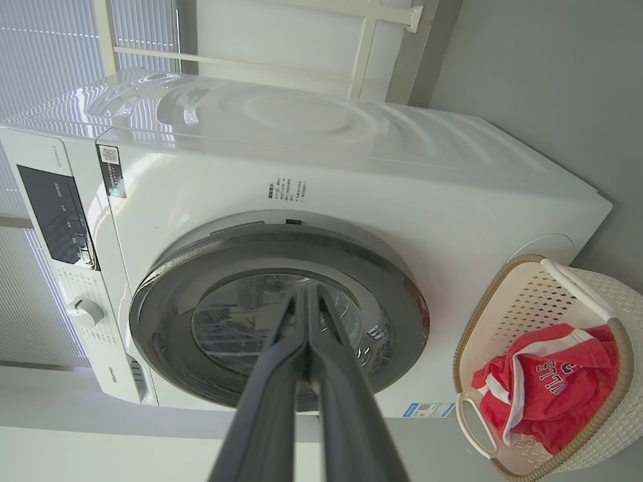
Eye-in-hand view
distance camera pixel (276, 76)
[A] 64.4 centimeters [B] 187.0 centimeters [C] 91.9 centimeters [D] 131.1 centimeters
[D] 131.1 centimeters
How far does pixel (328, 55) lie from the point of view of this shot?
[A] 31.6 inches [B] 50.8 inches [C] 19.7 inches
[B] 50.8 inches
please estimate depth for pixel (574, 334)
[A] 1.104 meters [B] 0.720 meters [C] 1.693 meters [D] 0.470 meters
[D] 0.470 meters
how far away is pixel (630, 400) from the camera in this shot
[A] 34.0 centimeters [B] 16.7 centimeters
[A] 34.0 centimeters
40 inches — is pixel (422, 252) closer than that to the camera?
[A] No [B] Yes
[B] Yes
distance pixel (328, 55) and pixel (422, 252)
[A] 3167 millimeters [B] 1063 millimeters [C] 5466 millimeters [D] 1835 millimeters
[B] 1063 millimeters
